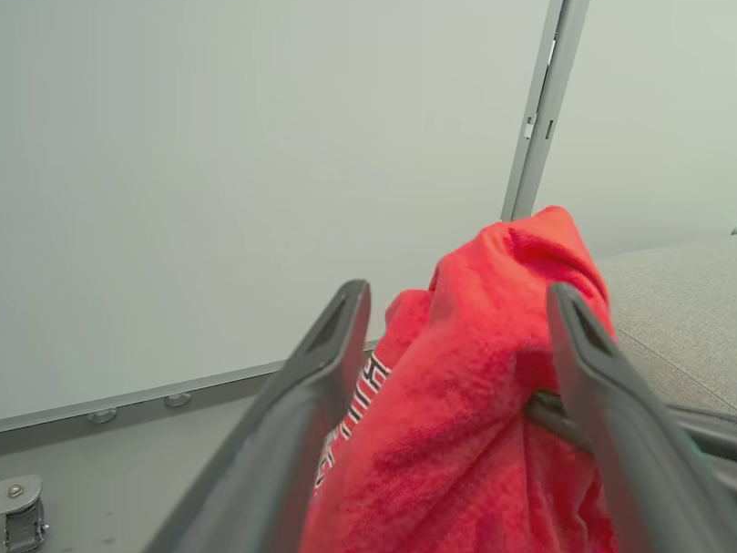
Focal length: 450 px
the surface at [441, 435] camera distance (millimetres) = 107
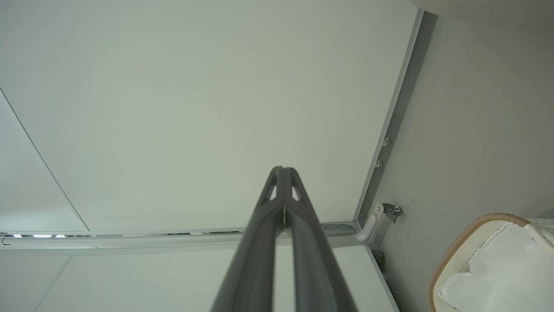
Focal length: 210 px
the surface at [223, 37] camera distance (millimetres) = 552
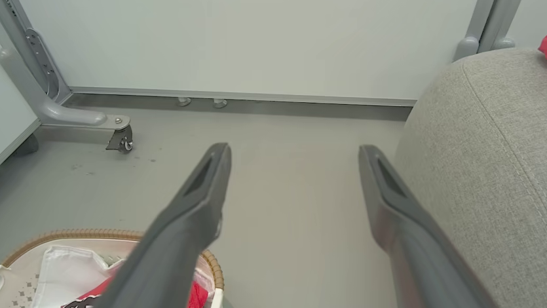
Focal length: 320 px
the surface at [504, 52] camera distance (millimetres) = 371
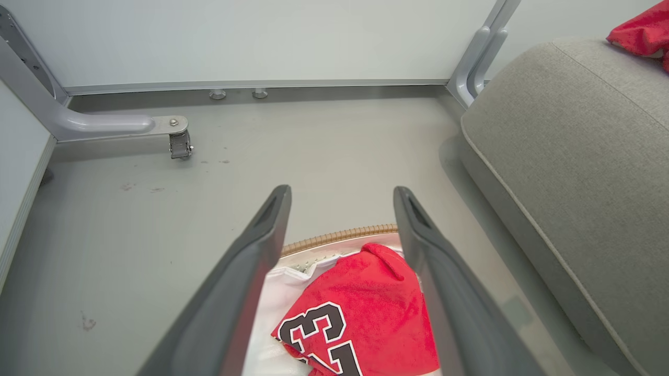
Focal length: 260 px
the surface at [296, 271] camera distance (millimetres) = 324
